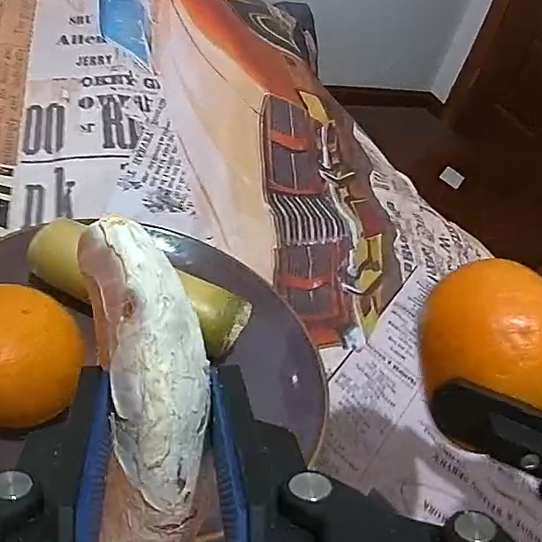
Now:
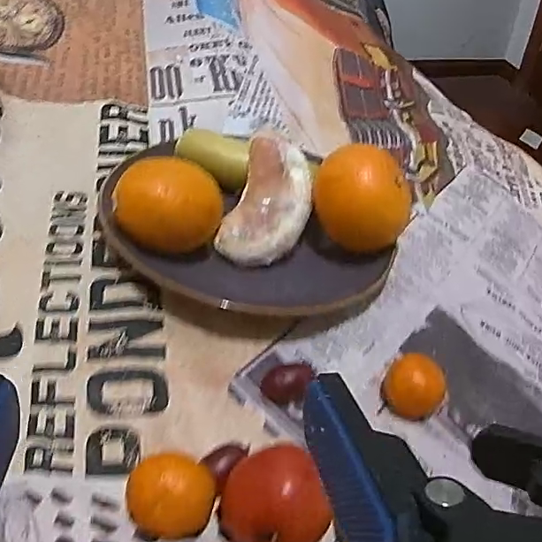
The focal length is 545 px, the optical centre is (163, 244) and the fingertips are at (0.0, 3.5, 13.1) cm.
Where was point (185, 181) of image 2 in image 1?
[32, 330]
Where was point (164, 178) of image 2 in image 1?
[1, 325]
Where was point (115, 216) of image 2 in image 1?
out of view
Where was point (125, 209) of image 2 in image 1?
out of view
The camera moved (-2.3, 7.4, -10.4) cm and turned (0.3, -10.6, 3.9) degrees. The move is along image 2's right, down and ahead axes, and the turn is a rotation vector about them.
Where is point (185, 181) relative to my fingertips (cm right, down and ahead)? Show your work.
In image 1: (32, 330)
Lens distortion: small
Without the rotation = (32, 330) rotated by (-0.3, 10.6, -3.9) degrees = (141, 336)
Disparity in y = 336 - 181 = 155 px
Pixels from centre = 336 - 244 = 92 px
Depth = (focal length * move down - pixels from centre * move ahead) / disparity = (545 * 7.4 - 92 * (-10.4)) / 155 = (4033 - (-956.8)) / 155 = 4989.8 / 155 = 32.2 cm
Right of the camera = (x - centre x) * depth / focal length = (185 - 163) * 32.2 / 545 = 1.3 cm
Down from the camera = (y - centre y) * depth / focal length = (181 - 244) * 32.2 / 545 = -3.7 cm
Offset = (right, down, depth) - fingertips = (1.3, -3.7, 32.2) - (0.0, 3.5, 13.1) = (1.3, -7.2, 19.1) cm
Would closing now pinch that exact spot? no
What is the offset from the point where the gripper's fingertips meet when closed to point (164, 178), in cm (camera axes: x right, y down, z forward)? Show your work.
In image 1: (1, 325)
Lens distortion: small
Without the rotation = (1, 325) rotated by (-0.3, 10.6, -3.9) degrees = (112, 332)
Disparity in y = 332 - 178 = 154 px
Pixels from centre = 332 - 244 = 88 px
Depth = (focal length * move down - pixels from centre * move ahead) / disparity = (545 * 7.4 - 88 * (-10.4)) / 154 = (4033 - (-915.2)) / 154 = 4948.2 / 154 = 32.1 cm
Right of the camera = (x - centre x) * depth / focal length = (164 - 163) * 32.1 / 545 = 0.1 cm
Down from the camera = (y - centre y) * depth / focal length = (178 - 244) * 32.1 / 545 = -3.9 cm
Offset = (right, down, depth) - fingertips = (0.1, -3.9, 32.1) - (0.0, 3.5, 13.1) = (0.1, -7.4, 19.0) cm
Would closing now pinch that exact spot? no
